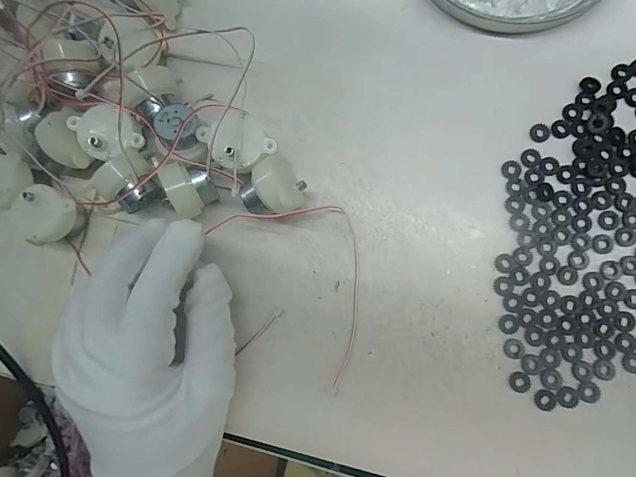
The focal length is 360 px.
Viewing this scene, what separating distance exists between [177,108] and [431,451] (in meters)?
0.237

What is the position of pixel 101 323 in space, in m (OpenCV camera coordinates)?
(-0.101, 0.040, 0.167)

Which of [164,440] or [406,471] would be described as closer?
[164,440]

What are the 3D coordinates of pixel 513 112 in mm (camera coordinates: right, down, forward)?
(113, -73, 206)

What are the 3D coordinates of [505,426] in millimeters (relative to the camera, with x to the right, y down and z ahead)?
(100, 100, 191)

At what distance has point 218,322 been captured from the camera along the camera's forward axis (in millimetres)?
188

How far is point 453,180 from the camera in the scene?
209 millimetres

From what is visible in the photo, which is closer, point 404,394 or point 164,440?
point 164,440

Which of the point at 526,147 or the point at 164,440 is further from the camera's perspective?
the point at 526,147

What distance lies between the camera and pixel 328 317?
0.208m

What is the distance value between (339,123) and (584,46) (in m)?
0.146

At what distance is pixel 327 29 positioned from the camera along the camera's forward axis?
224mm

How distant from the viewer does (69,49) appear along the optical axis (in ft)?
0.721

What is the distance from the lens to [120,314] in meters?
0.168

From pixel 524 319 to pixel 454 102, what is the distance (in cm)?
13.0

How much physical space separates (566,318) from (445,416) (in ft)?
0.278

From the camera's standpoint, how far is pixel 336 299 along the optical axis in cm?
20.9

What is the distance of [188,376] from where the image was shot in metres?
0.177

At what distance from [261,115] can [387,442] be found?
204 mm

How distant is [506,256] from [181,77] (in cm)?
22.6

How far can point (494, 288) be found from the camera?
20.1 centimetres
